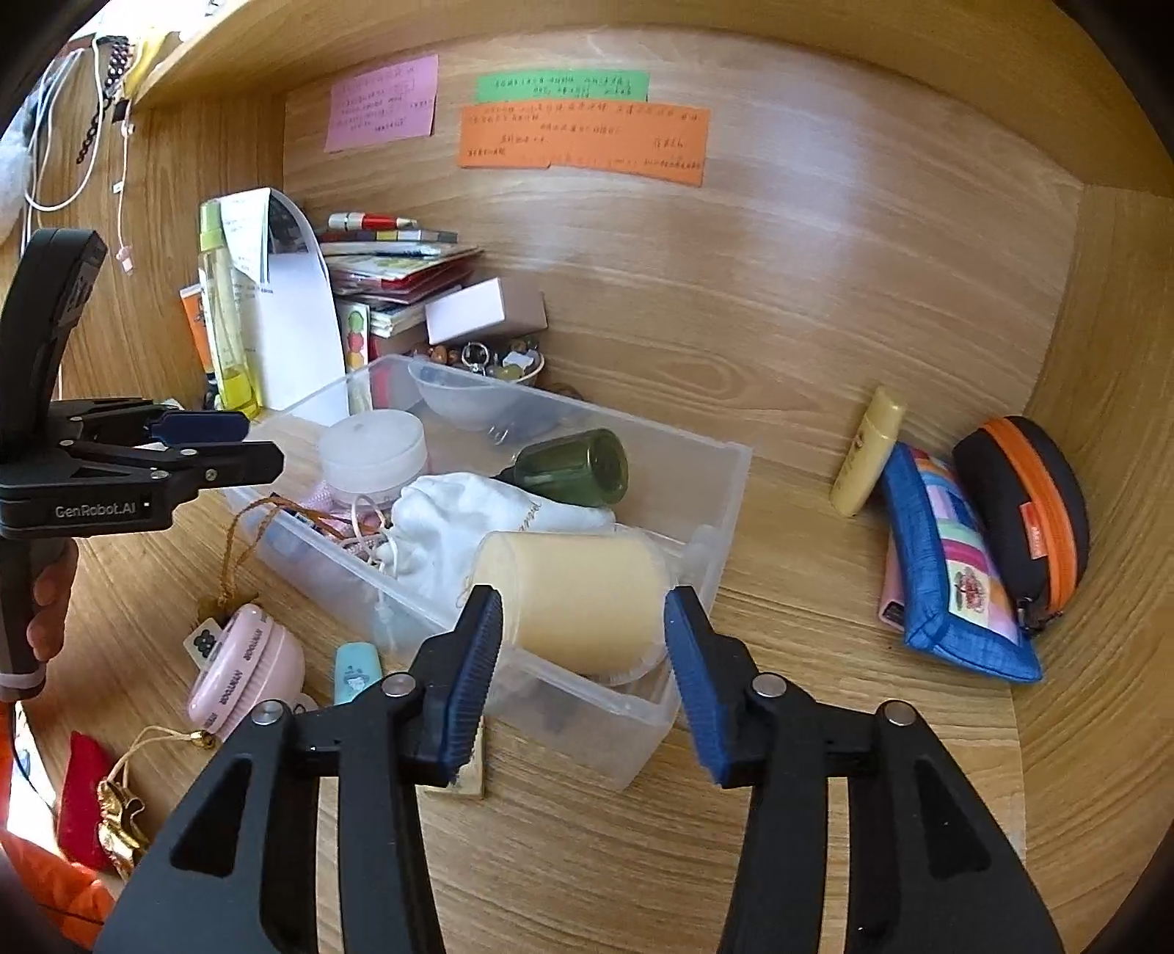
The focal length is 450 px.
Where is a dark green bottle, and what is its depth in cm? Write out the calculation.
Position in the image: (580, 467)
Endpoints: (505, 468), (628, 468)
Apparent span = 628 - 505 = 123 px
True span ≈ 6.9 cm
Depth = focal length × true span / apparent span = 450 × 6.9 / 123 = 25.2 cm
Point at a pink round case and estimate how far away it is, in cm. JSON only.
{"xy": [246, 672], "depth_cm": 12.2}
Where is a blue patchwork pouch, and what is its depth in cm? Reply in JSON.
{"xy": [947, 558], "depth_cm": 19.1}
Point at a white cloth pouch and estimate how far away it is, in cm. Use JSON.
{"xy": [470, 522], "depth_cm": 19.9}
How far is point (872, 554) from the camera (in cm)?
28.5
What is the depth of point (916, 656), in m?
0.211
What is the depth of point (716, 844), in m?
0.137
